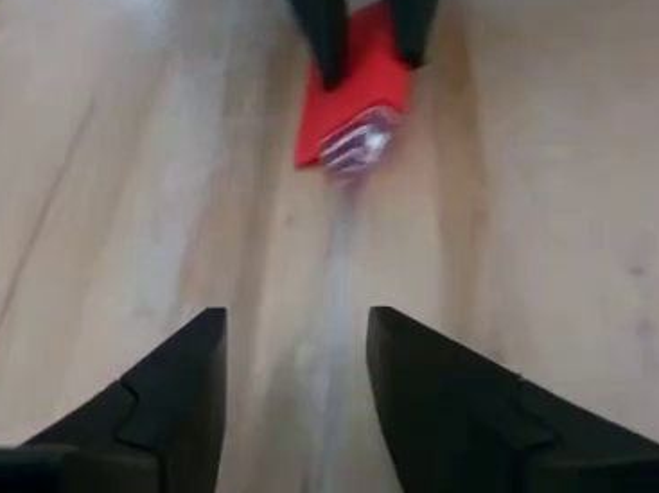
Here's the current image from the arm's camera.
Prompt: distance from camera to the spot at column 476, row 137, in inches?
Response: Around 5.0 inches.

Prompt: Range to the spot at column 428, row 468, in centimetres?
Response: Around 8.4 centimetres.

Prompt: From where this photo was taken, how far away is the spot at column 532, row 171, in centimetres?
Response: Around 11.9 centimetres.

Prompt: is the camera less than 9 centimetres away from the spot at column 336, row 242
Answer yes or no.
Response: No.

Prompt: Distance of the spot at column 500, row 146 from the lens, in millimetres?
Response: Around 125 millimetres.

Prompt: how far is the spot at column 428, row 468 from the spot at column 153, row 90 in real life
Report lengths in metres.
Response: Around 0.121 metres.

